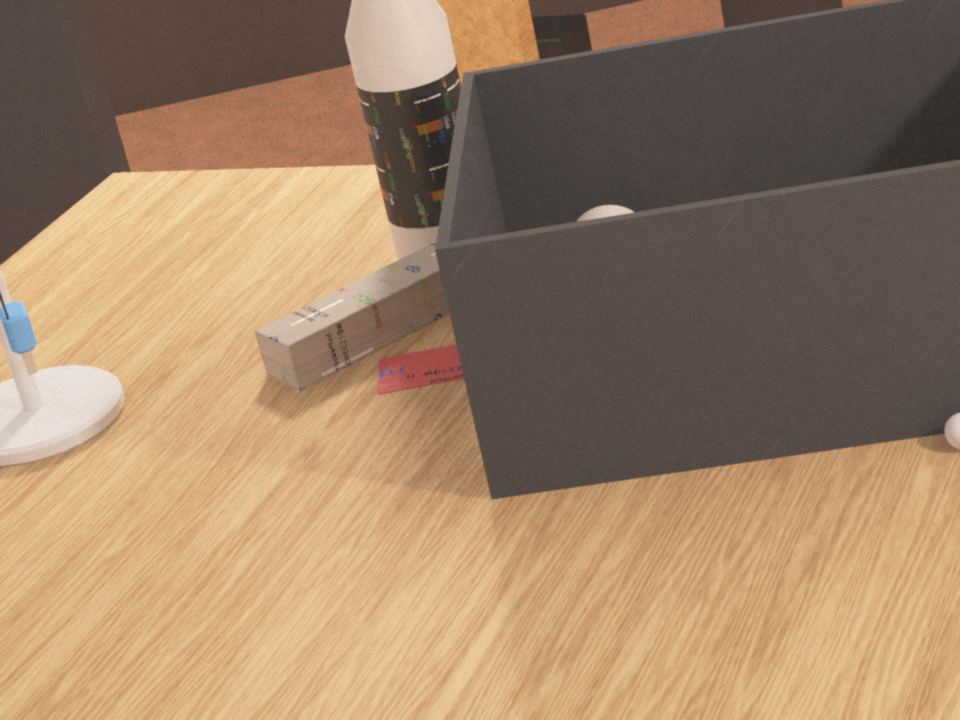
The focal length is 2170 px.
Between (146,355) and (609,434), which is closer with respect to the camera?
(609,434)

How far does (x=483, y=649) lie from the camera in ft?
3.883

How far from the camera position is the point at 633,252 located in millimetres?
1245

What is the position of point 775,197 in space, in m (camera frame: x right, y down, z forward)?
(0.167, -0.092, 1.225)

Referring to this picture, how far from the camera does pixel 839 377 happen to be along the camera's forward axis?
1.276 m

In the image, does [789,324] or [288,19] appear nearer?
[789,324]

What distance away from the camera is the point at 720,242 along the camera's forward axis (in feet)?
4.067

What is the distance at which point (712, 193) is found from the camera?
5.056ft

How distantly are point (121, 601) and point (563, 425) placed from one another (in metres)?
0.286

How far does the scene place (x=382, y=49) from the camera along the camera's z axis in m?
1.558

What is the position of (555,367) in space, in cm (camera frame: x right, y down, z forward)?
(4.5, 0.4, 128.2)

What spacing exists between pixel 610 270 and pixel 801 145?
0.325m

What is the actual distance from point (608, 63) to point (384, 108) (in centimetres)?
18.0

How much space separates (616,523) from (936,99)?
0.429 metres

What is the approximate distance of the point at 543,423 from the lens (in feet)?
4.263

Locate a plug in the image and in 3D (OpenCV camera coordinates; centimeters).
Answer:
(20, 333), at (-28.5, -1.6, 134.5)

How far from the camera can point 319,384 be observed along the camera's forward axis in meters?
1.513
